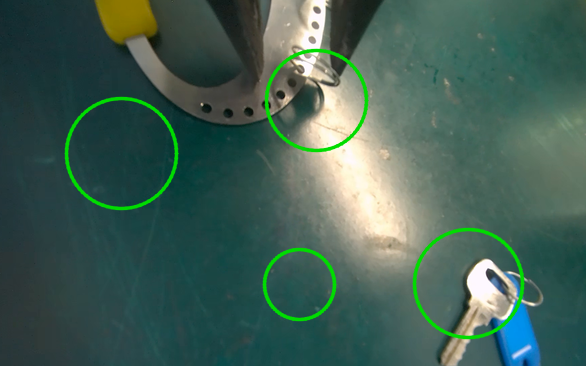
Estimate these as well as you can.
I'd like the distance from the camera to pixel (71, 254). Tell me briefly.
Roughly 7.4 centimetres from the viewpoint.

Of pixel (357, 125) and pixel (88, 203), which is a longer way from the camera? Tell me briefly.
Looks like pixel (357, 125).

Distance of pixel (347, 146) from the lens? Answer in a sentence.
Pixel (347, 146) sits about 10.5 centimetres away.

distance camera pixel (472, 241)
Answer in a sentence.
Pixel (472, 241) sits about 11.2 centimetres away.

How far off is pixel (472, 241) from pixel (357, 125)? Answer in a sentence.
That's roughly 8.2 centimetres.

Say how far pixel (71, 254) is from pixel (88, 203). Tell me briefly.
Roughly 1.5 centimetres in a straight line.

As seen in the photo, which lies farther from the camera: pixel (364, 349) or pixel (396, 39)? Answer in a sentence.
I'd go with pixel (396, 39).

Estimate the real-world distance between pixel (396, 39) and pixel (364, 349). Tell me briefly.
Best guess: 14.5 centimetres.

